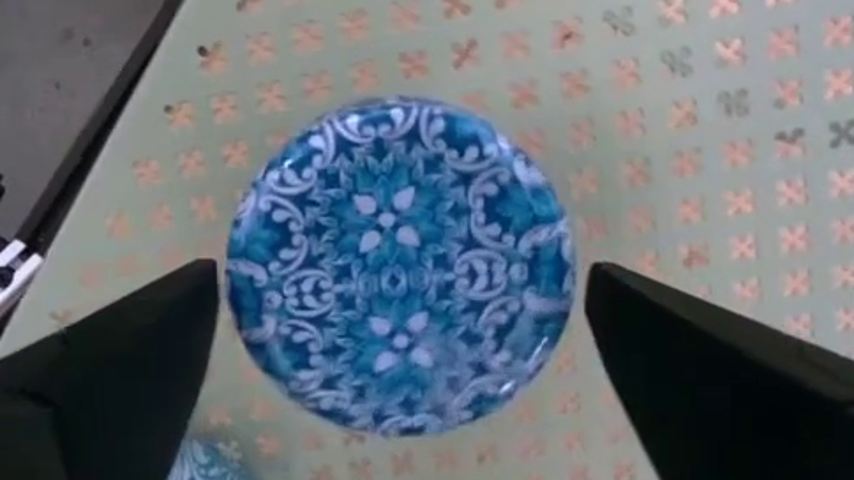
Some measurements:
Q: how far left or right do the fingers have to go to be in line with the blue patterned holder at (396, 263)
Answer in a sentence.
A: For the fingers to line up with the blue patterned holder at (396, 263), the hand should shift 4 mm left.
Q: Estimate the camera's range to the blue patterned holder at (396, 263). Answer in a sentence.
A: The depth of the blue patterned holder at (396, 263) is 95 mm.
